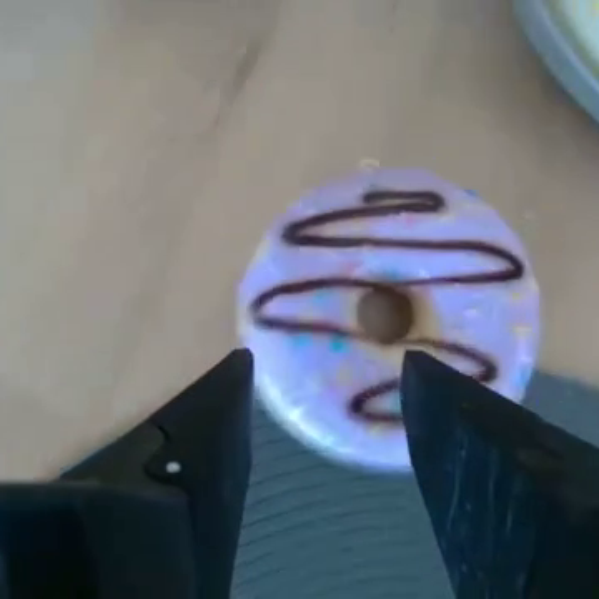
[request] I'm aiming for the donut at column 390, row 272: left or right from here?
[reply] Pretty sure it's right.
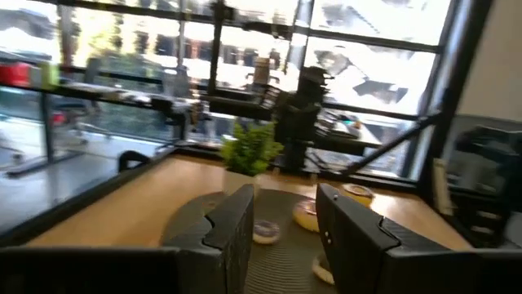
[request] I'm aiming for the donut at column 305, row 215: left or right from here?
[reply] Pretty sure it's right.
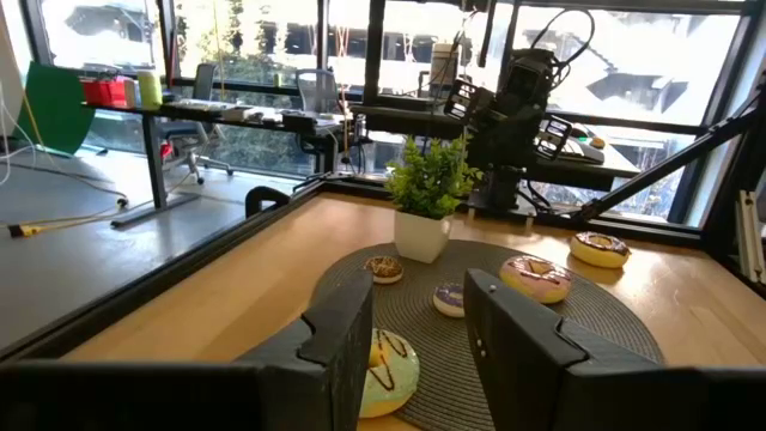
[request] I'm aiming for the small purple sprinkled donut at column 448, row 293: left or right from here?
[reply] Pretty sure it's right.
